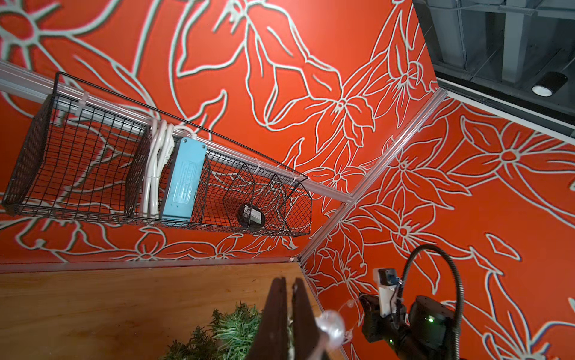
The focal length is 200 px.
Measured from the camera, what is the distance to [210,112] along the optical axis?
1.463 ft

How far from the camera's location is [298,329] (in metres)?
0.066

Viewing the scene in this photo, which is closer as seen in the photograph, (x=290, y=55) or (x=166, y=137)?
(x=166, y=137)

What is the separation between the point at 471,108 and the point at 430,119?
124 mm

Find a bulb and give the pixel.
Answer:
[331, 324]

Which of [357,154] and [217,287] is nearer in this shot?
[217,287]

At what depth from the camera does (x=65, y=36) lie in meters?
0.291

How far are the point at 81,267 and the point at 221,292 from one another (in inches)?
14.01

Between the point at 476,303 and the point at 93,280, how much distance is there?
103.9 cm

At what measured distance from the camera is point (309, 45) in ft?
1.506

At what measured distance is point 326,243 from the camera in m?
0.998

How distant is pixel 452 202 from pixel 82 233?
3.511 feet

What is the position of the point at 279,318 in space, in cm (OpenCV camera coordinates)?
(-0.4, 4.7, 7.1)

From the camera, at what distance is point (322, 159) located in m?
0.709

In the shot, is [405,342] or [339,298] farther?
[339,298]

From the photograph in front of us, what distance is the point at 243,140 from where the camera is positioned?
1.716 ft

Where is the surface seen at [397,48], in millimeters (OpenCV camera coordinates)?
(306, -336, 578)

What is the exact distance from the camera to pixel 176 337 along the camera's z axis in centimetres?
49.0
